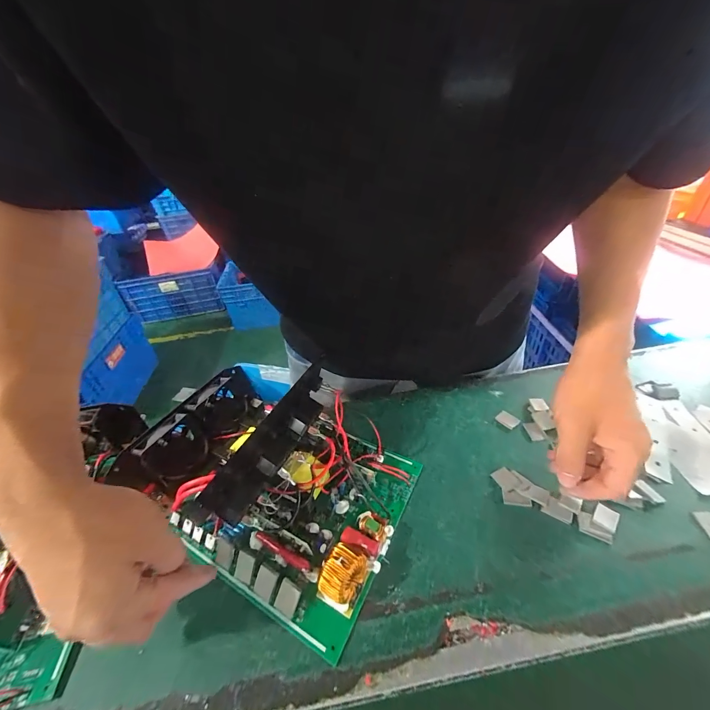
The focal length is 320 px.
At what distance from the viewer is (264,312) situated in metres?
2.12

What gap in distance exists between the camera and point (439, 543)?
0.976 feet

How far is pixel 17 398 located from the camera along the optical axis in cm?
20.1

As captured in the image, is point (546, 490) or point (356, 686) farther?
point (546, 490)

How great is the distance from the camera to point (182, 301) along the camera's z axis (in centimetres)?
216.6

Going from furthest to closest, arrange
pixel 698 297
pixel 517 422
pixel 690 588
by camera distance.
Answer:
pixel 698 297 → pixel 517 422 → pixel 690 588

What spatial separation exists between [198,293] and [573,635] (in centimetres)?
242.9

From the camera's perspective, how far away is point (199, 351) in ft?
6.85

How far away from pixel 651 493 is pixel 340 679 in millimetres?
316

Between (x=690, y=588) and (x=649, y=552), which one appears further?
(x=649, y=552)

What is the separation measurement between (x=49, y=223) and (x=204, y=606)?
13.21 inches

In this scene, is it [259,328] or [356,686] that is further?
[259,328]

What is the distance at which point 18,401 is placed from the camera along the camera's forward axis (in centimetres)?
20.1

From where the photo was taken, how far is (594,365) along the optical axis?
27.7 cm

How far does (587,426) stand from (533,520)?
0.10 m

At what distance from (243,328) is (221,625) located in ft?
6.30

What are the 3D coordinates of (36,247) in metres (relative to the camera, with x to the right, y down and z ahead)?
(-0.238, -0.080, 0.242)

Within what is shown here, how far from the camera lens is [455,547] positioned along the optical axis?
0.964 ft

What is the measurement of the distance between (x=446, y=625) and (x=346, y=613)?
0.258ft

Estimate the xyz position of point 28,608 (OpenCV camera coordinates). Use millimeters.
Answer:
(-277, 215, 275)

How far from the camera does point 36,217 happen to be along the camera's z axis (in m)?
0.25

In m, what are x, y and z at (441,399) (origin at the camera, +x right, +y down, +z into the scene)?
(0.117, 0.060, 0.439)

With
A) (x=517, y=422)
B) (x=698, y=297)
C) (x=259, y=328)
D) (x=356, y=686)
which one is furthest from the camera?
(x=259, y=328)
